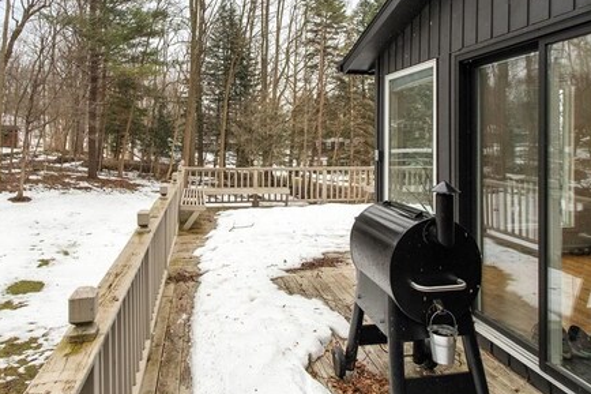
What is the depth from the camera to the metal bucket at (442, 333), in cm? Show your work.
Edge pixels: (442, 309), (442, 366)
True size parallel to the image plane ~ 23.7 cm
Apparent size = 366 - 309 = 57 px
Focal length ~ 450 px
Distance = focal length * true size / apparent size = 450 * 23.7 / 57 = 187.1 cm
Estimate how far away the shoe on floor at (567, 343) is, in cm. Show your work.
Edge pixels: (565, 328), (566, 360)
True size parallel to the image plane ~ 16.0 cm
Apparent size = sqrt((566 - 565)**2 + (360 - 328)**2) = 32 px
Distance = focal length * true size / apparent size = 450 * 16.0 / 32 = 225.0 cm
